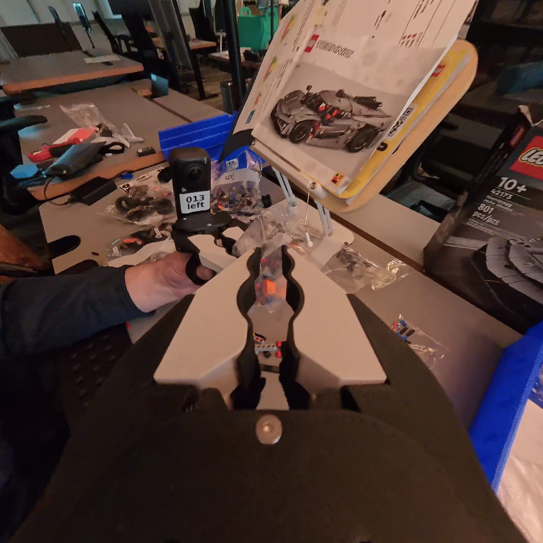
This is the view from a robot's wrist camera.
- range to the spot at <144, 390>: 6.0 centimetres
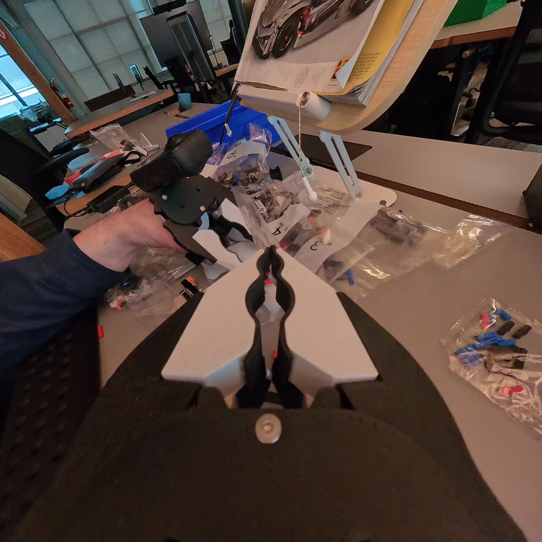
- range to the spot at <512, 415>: 16.6 centimetres
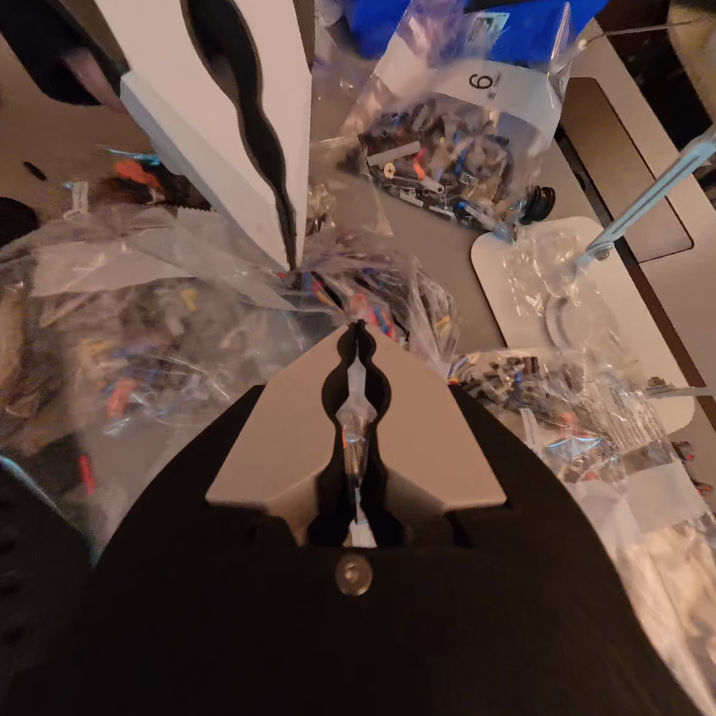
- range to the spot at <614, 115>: 39.3 centimetres
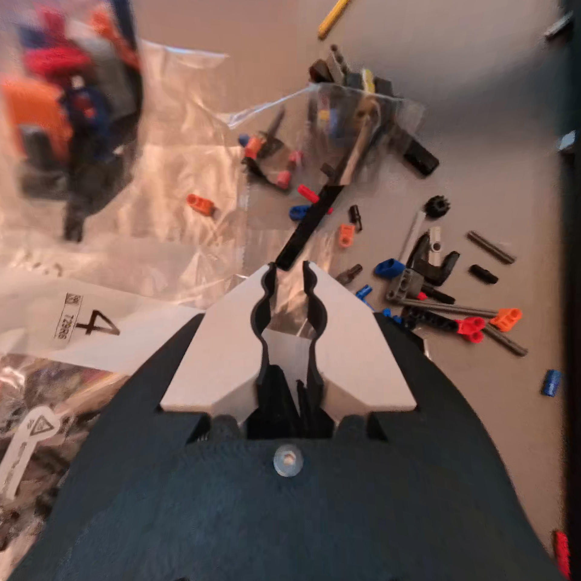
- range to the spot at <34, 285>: 11.1 centimetres
